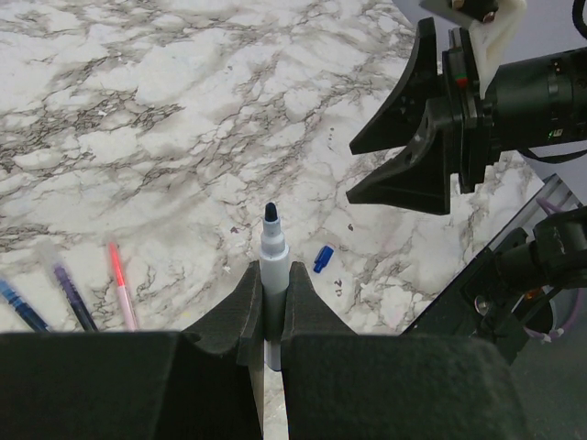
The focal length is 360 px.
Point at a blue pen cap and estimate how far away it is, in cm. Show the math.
Pixel: (321, 261)
Edges: (315, 272), (329, 247)
Span in the image = √((329 - 315)² + (272 - 247)²) = 29 px
True span ≈ 3.4 cm
Depth = focal length · true span / span in the image = 360 · 3.4 / 29 = 42.2 cm
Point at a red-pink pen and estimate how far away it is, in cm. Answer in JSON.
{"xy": [113, 249], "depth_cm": 34.2}
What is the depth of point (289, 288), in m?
0.111
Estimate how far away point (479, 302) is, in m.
0.491
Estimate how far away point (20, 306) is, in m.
0.293
